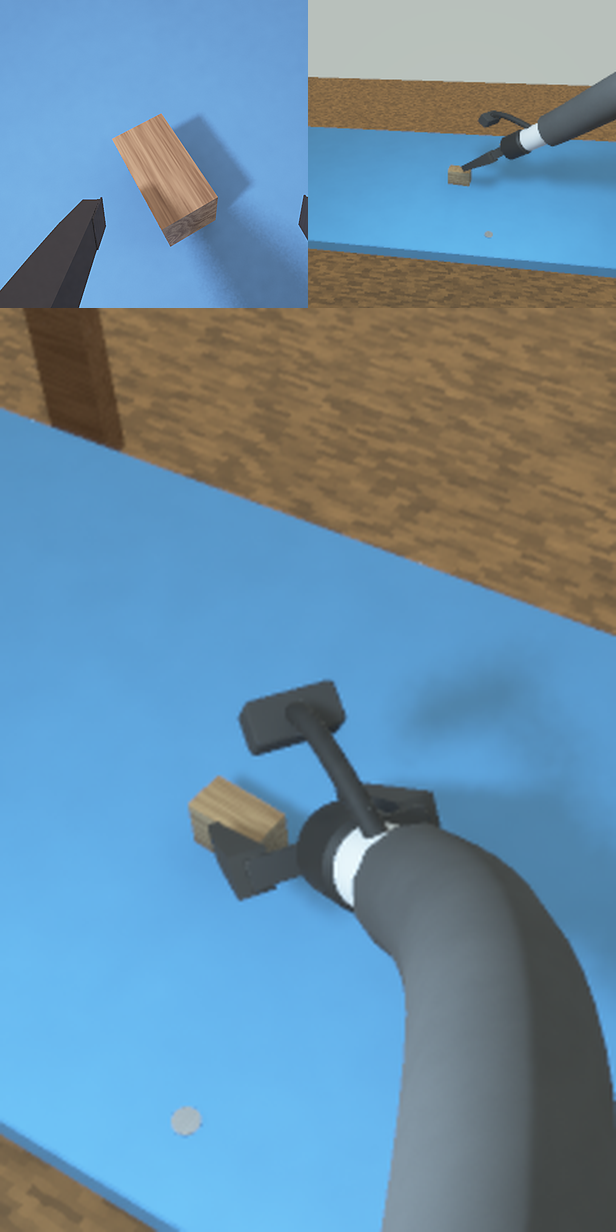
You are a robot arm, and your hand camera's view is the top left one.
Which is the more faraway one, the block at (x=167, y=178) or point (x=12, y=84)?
Point (x=12, y=84).
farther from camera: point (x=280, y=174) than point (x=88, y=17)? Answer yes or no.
No.
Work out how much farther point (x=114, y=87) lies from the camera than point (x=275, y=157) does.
0.049 metres.
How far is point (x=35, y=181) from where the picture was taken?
0.227 metres.
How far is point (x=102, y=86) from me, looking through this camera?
0.259 metres.
